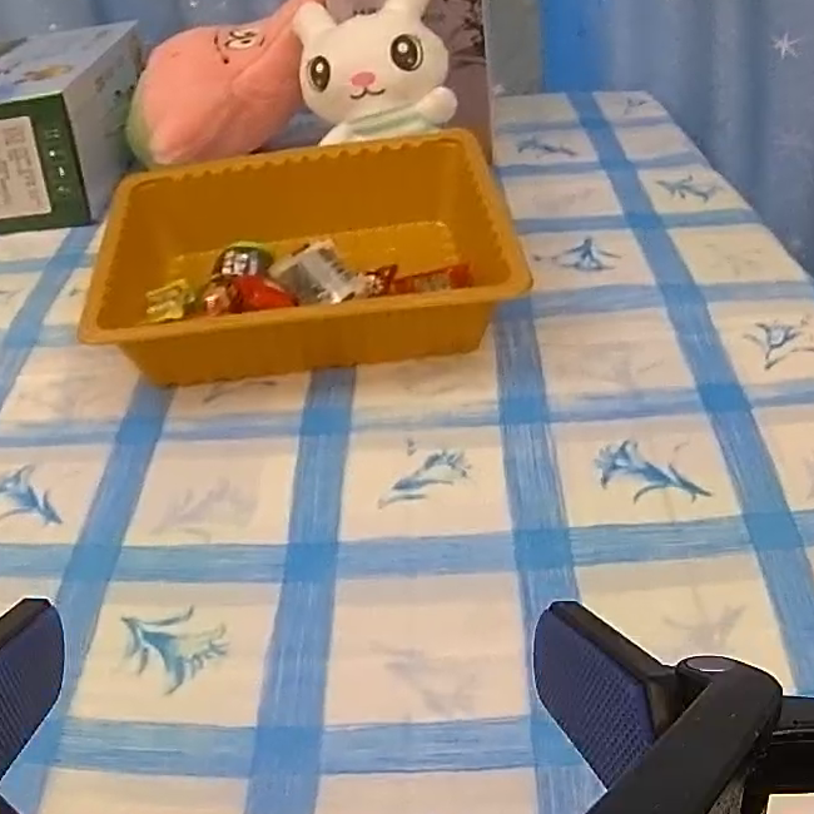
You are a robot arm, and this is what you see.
If a reach ended at the white rabbit plush near column 375, row 70 instead of the pink plush near column 214, row 93, which way must the arm go to fix it, left or right?
left
Would the left-right distance between the white rabbit plush near column 375, row 70 and the pink plush near column 214, row 93 start shrinking if the white rabbit plush near column 375, row 70 rolled toward the right of the picture?
no
